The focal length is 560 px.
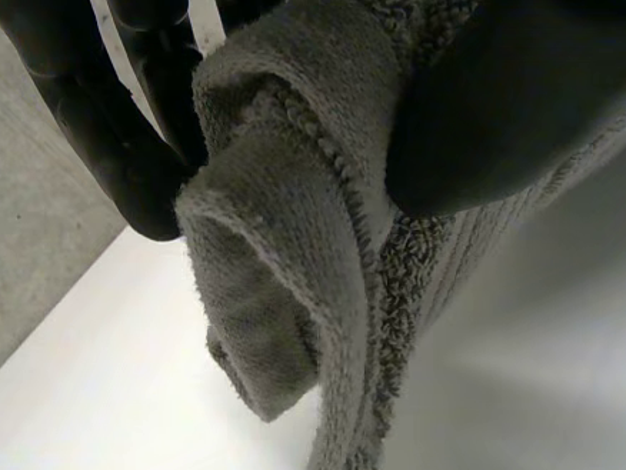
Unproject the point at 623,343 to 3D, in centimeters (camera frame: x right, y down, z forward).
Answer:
(11.6, 4.1, 20.6)

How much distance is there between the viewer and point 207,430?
0.294m

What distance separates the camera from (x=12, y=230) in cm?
56.8

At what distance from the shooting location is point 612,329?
212 mm

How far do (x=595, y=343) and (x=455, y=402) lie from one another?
5.9 centimetres

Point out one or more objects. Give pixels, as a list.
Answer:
- towel [320,177]

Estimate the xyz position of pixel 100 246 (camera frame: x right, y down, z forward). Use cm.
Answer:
(-23.3, 1.3, 61.7)

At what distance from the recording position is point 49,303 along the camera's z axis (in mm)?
590

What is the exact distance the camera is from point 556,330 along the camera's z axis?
0.224 m

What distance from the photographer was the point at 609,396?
0.196m

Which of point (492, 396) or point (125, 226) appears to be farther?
point (125, 226)

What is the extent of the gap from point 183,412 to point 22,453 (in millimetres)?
168

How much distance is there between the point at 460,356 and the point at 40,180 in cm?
49.6

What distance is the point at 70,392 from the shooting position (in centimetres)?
41.9

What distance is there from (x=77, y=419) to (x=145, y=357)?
0.204ft

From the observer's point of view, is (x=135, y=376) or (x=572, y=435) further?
(x=135, y=376)

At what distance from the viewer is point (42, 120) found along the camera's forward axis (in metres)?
0.577
